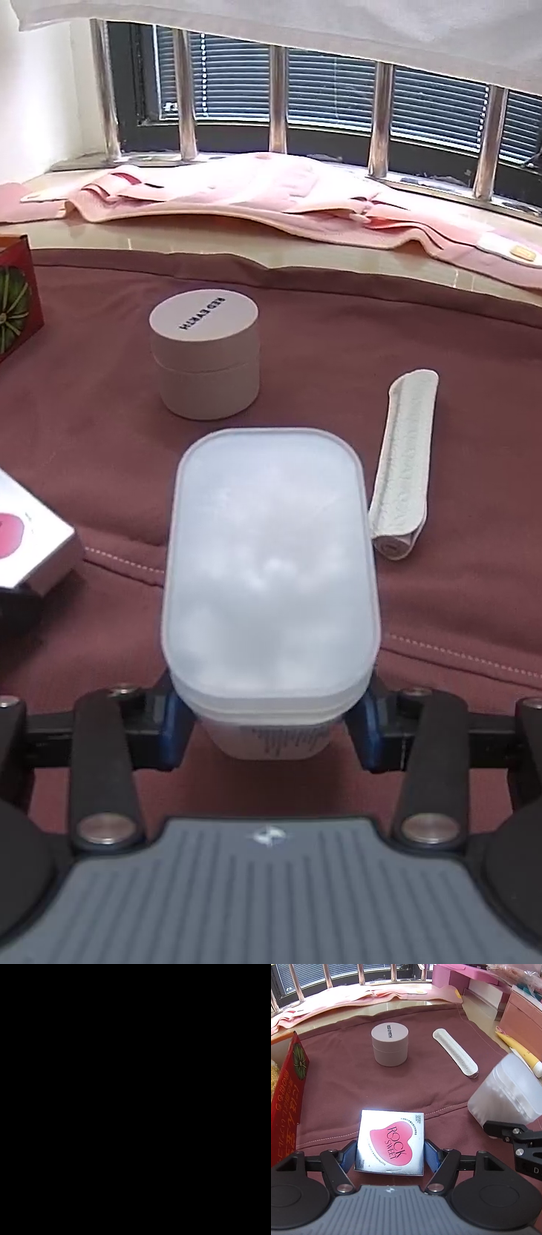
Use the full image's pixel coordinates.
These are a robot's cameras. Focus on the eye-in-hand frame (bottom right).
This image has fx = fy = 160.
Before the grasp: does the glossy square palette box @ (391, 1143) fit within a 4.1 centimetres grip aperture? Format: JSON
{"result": false}

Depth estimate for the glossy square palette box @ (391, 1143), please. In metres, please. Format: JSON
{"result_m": 0.142}

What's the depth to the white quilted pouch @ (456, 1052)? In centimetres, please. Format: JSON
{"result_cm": 24.2}

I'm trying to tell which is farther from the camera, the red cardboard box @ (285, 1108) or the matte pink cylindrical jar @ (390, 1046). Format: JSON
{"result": "matte pink cylindrical jar"}

